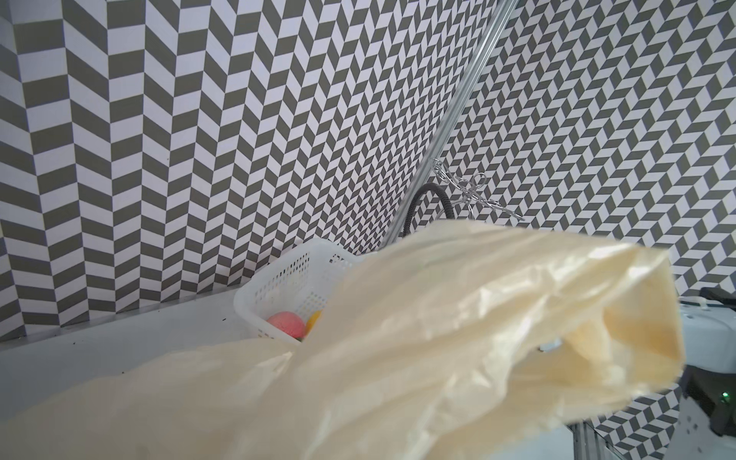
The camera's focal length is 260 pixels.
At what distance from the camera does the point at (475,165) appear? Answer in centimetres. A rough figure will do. Its depth is about 72 cm.
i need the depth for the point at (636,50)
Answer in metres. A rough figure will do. It's roughly 0.52 m from the lens.
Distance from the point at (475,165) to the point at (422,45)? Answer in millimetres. Close to 317 mm.
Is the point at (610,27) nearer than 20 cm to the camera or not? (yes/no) no
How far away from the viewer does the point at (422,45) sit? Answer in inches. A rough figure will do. Somewhere near 20 in.
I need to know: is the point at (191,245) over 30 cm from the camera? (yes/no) yes
